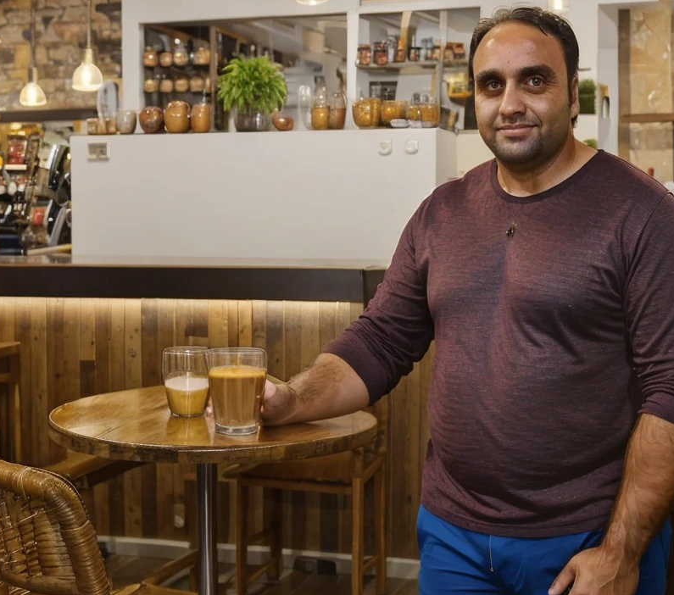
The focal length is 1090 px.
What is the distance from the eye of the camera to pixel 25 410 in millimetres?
4492

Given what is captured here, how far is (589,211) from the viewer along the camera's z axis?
5.42 feet

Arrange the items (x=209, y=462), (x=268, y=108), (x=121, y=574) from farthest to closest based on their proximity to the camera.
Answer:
(x=268, y=108), (x=121, y=574), (x=209, y=462)

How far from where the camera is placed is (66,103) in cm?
1159

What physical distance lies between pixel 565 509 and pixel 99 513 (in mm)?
3158

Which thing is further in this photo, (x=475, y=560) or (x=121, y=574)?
(x=121, y=574)

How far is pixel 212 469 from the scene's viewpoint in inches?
94.9

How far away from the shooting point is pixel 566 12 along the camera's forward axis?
27.8 feet

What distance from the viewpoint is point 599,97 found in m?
8.58

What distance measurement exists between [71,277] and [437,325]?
104 inches

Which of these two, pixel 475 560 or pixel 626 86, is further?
pixel 626 86

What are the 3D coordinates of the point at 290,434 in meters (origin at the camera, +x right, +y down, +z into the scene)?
(-0.09, 0.27, 2.15)

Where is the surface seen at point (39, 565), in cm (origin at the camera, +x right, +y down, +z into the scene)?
(-51, 46, 190)

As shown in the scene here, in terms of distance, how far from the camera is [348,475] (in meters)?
3.50

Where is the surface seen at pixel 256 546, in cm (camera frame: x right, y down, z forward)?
(-31, 97, 429)

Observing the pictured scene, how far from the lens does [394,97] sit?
943 centimetres

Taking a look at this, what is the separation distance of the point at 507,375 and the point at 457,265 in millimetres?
208

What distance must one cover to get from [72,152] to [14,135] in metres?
5.50

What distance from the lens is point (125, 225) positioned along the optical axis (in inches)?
260

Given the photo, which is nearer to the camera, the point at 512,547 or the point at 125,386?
the point at 512,547

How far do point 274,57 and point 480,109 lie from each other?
365 inches

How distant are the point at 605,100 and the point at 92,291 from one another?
5.91m

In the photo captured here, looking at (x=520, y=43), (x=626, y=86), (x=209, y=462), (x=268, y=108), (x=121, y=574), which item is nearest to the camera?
(x=520, y=43)
